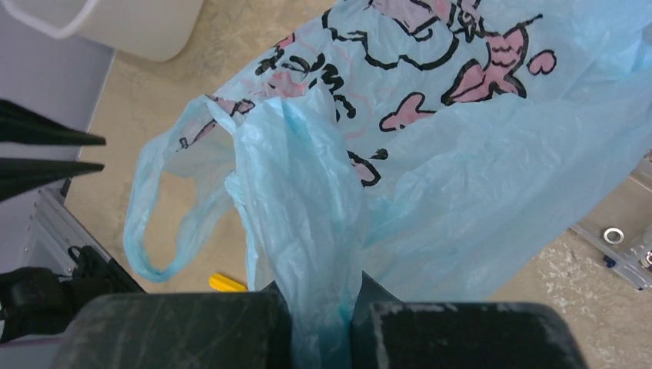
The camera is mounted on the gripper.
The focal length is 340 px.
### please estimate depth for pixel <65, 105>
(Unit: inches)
24.5 in

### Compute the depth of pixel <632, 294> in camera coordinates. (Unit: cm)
26.7 cm

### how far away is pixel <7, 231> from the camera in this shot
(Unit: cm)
65.3 cm

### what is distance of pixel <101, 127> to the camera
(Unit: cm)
60.3 cm

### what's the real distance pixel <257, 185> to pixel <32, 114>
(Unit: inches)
12.0 in

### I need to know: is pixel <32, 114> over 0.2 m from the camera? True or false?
True

